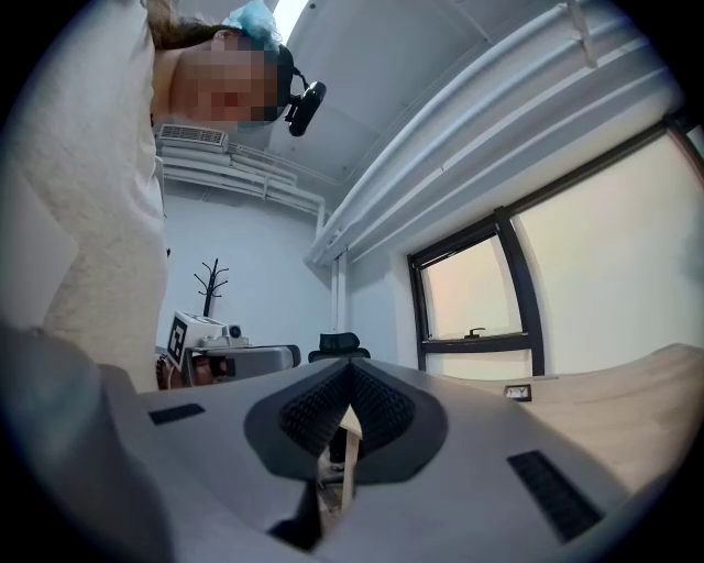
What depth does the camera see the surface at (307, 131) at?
1.52 m
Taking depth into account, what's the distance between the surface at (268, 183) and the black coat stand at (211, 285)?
1.29 m
